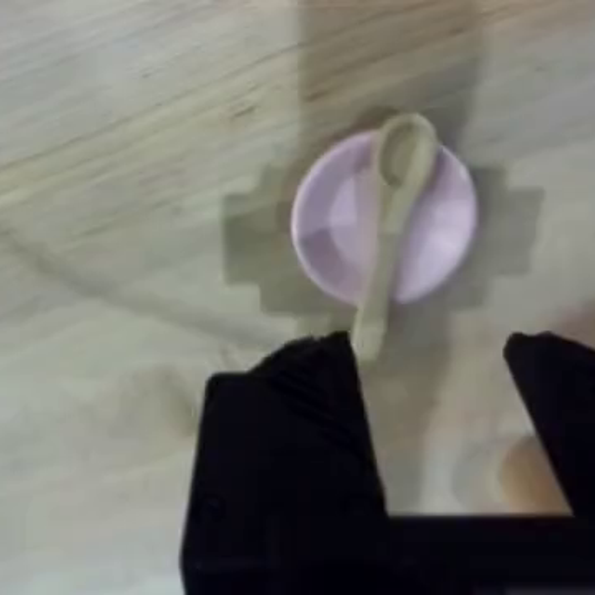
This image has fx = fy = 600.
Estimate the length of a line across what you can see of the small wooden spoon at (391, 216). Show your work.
Real span ≈ 11.1 cm
Edge pixels: (361, 361), (413, 115)
Span in the image = √((413 − 361)² + (361 − 115)²) = 251 px
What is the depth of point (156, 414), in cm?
30.5
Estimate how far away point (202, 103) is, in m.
0.239
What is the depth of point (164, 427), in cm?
30.8
